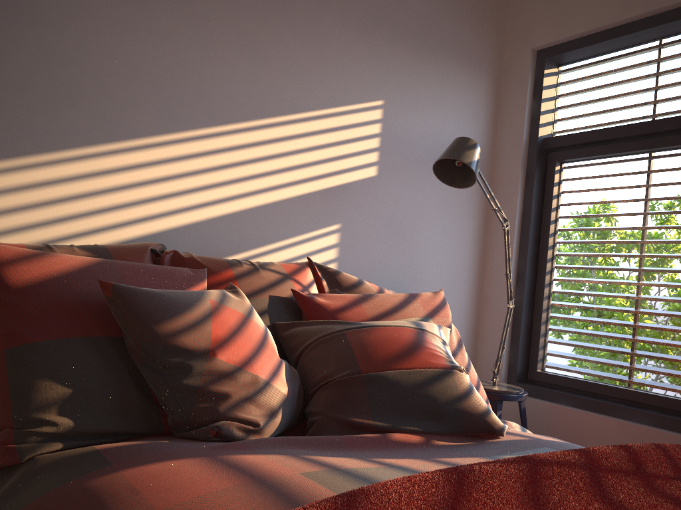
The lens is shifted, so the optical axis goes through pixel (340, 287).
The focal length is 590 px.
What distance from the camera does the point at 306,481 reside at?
1.11m

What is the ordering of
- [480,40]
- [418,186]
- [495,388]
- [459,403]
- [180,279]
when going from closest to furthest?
[459,403] → [180,279] → [495,388] → [418,186] → [480,40]

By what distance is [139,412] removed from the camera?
1.49 metres

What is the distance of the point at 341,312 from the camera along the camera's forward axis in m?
2.16

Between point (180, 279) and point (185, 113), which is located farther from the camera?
point (185, 113)

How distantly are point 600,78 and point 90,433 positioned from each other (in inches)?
119

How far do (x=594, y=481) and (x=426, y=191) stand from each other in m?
2.21

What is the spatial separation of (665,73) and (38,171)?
2.83 m

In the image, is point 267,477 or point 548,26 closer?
point 267,477

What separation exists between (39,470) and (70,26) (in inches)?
61.6

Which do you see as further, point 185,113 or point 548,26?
point 548,26

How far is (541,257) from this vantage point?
10.8 feet

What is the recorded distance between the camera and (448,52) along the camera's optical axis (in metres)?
3.18

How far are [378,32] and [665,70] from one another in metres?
1.42

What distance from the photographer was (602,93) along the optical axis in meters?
3.13

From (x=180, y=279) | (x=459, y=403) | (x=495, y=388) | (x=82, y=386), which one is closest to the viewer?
(x=82, y=386)

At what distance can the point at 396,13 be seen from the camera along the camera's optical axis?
2.95 meters

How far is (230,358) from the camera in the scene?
1560 mm

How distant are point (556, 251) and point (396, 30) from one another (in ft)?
4.82

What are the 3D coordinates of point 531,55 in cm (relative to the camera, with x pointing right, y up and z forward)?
(107, 130, 330)

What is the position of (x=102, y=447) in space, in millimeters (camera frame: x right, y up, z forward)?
(-540, -362, 1333)

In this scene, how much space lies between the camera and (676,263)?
2778 mm

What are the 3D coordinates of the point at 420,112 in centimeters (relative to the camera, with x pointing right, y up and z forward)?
(42, 92, 308)
